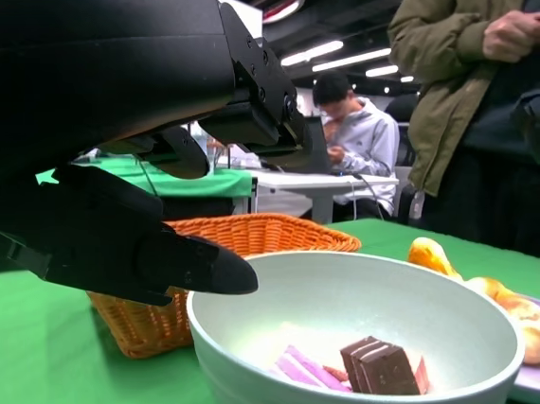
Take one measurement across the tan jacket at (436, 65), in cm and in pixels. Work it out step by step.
Real size ≈ 22.0 cm
Edges: (393, 48), (487, 86)
Apparent size = √((487 − 393)² + (86 − 48)²) = 101 px
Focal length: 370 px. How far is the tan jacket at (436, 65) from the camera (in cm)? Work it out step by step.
Depth = focal length × real size ÷ apparent size = 370 × 22.0 ÷ 101 = 80.6 cm
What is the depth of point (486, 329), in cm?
23.6
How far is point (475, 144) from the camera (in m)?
0.739
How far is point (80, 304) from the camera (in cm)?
43.2
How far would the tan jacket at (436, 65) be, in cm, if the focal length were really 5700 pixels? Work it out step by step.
Depth = focal length × real size ÷ apparent size = 5700 × 22.0 ÷ 101 = 1241.6 cm
